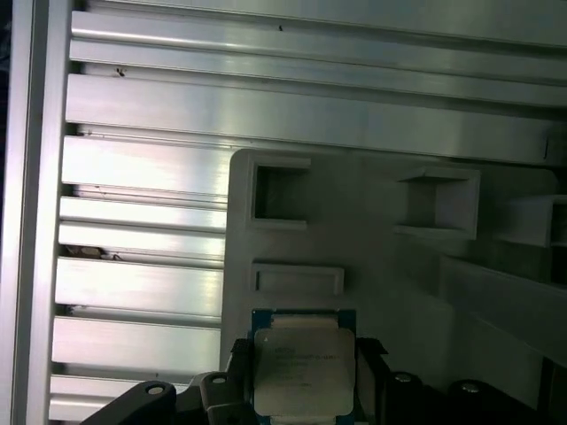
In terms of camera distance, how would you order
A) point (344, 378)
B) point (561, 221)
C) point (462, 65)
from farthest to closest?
point (462, 65) > point (561, 221) > point (344, 378)

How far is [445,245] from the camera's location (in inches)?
9.00

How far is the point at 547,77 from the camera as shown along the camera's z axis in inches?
9.12

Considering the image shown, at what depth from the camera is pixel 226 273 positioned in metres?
0.23

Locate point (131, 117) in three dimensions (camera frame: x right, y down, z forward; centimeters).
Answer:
(-9.7, -6.5, 22.6)

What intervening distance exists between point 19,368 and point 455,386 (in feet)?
0.86

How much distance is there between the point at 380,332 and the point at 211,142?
0.547 ft

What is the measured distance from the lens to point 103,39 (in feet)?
0.74

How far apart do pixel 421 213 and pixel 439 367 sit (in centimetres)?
10.5

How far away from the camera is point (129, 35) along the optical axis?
224 mm

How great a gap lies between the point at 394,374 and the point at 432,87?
190 millimetres

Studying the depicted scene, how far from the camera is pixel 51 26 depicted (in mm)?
222

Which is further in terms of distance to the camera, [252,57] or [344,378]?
[252,57]

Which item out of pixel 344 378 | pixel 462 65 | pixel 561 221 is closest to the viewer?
pixel 344 378

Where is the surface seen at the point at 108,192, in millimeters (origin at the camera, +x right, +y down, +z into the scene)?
(-114, -16, 229)

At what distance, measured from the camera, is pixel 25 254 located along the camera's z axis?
0.23 m

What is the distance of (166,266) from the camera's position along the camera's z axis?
9.07 inches

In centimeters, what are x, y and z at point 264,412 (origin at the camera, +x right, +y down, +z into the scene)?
(-0.7, 8.0, 14.4)

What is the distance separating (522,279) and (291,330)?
108mm

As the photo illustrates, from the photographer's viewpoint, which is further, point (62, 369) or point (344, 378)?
point (62, 369)

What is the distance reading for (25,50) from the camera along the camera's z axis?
220 mm

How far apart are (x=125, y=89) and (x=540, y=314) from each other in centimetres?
25.6

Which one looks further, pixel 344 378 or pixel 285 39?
pixel 285 39
